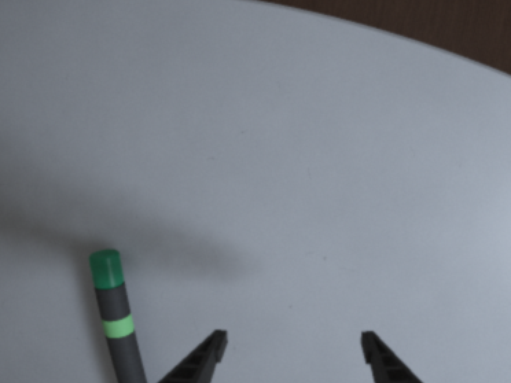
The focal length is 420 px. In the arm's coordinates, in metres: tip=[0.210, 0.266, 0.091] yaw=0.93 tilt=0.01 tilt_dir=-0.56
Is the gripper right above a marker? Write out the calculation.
Marker: pixel (118, 324)
Where the gripper would land: (296, 292)
Gap right in the picture ≈ -0.079 m
Gap up in the picture ≈ -0.013 m
Picture right, in the arm's axes = (cos(yaw), sin(yaw)) = (cos(0.93), sin(0.93)) = (0.598, 0.802)
Picture up, in the arm's axes = (-sin(yaw), cos(yaw)) = (-0.802, 0.598)
Move = gap right × picture right + gap up × picture up = -0.079 × (0.598, 0.802) + (-0.013) × (-0.802, 0.598) = (-0.037, -0.071) m
New position = tip + move = (0.210, 0.266) + (-0.037, -0.071) = (0.173, 0.195) m
Distance to move = √((-0.037)² + (-0.071)²) = 0.080 m
Lined up (within 0.02 m)? 0.080 ≥ 0.02, so no
